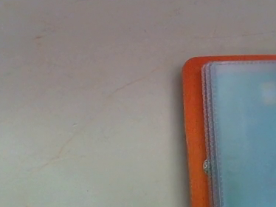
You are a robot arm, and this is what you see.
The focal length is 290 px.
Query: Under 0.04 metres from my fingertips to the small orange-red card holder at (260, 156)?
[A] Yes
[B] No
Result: B
